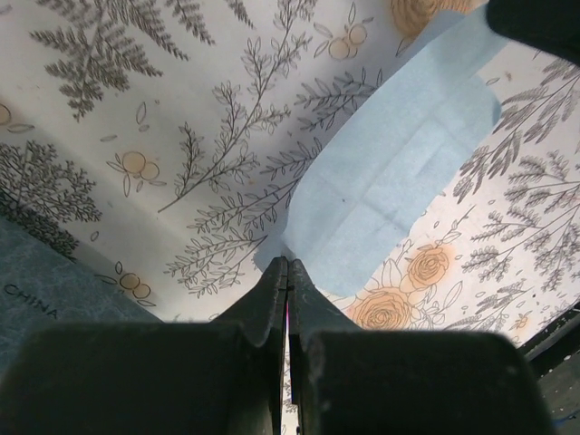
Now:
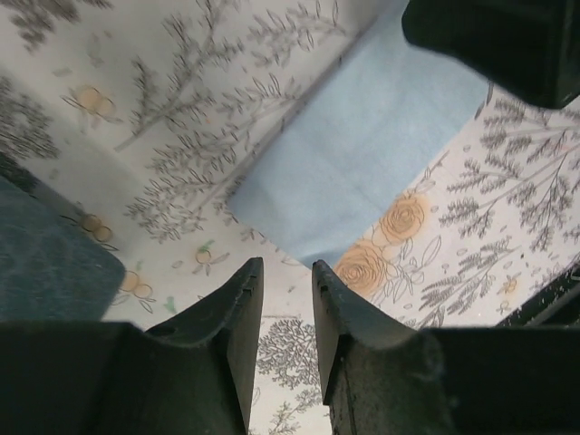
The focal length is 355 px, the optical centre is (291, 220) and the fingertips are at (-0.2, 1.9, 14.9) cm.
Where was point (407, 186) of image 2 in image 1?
[435, 237]
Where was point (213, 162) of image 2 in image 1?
[254, 221]
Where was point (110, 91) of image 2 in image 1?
[155, 155]
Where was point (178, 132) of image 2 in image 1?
[222, 194]
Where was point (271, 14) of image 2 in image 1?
[319, 82]
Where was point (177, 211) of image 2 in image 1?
[216, 267]
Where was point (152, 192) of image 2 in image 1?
[193, 250]
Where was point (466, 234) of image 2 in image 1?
[485, 278]
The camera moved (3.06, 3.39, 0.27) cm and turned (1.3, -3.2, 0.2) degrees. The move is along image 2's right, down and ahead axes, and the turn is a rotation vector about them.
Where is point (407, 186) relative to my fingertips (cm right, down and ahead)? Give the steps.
Same point in image 1: (435, 237)
Lens distortion: small
With the camera's turn undone = (435, 237) rotated by (-1.3, 3.2, -0.2) degrees = (459, 245)
Shift in y = 245 - 186 = 59 px
Pixels from centre = 245 - 220 = 25 px
Depth = (focal length * move down - pixels from centre * move ahead) / shift = (355 * 3.39 - 25 * 0.27) / 59 = (1203.45 - 6.75) / 59 = 1196.7 / 59 = 20.3 cm
Right of the camera = (x - centre x) * depth / focal length = (407 - 291) * 20.3 / 355 = 6.6 cm
Down from the camera = (y - centre y) * depth / focal length = (186 - 220) * 20.3 / 355 = -1.9 cm
From the fingertips = (right, down, depth) - fingertips = (6.6, -1.9, 20.3) - (-0.2, 1.9, 14.9) = (6.8, -3.8, 5.4) cm
Is that point where the fingertips would close? no
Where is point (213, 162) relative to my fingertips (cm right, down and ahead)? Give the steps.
Same point in image 1: (254, 221)
Lens distortion: small
With the camera's turn undone = (254, 221) rotated by (-1.3, 3.2, -0.2) degrees = (274, 229)
Shift in y = 229 - 162 = 67 px
Pixels from centre = 229 - 220 = 9 px
Depth = (focal length * move down - pixels from centre * move ahead) / shift = (355 * 3.39 - 9 * 0.27) / 67 = (1203.45 - 2.43) / 67 = 1201.02 / 67 = 17.9 cm
Right of the camera = (x - centre x) * depth / focal length = (213 - 291) * 17.9 / 355 = -3.9 cm
Down from the camera = (y - centre y) * depth / focal length = (162 - 220) * 17.9 / 355 = -2.9 cm
From the fingertips = (right, down, depth) - fingertips = (-3.9, -2.9, 17.9) - (-0.2, 1.9, 14.9) = (-3.7, -4.8, 3.0) cm
Is that point where the fingertips would close? no
